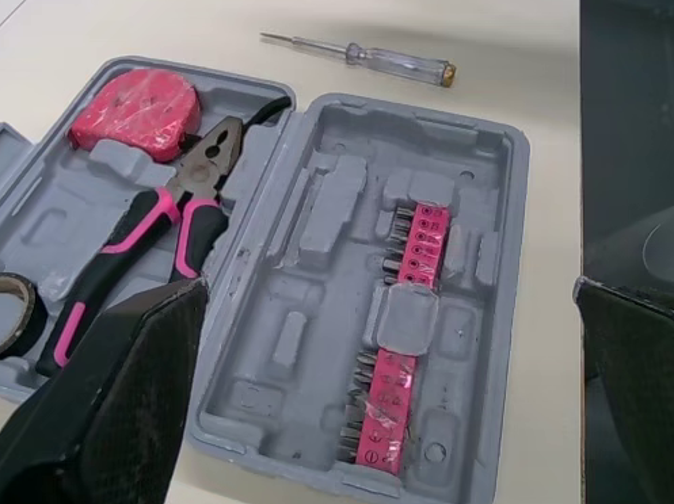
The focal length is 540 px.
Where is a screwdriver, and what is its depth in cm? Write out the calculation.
Position in the image: (434, 72)
Opposite edges: (262, 33), (453, 75)
Size in the image = sqrt((453 - 262)^2 + (75 - 33)^2) = 196 px
True size: about 12.9 cm
Depth = focal length * true size / size in the image = 540 * 12.9 / 196 = 35.5 cm
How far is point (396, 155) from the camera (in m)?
0.286
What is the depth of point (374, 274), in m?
0.244
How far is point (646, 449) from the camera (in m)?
0.080
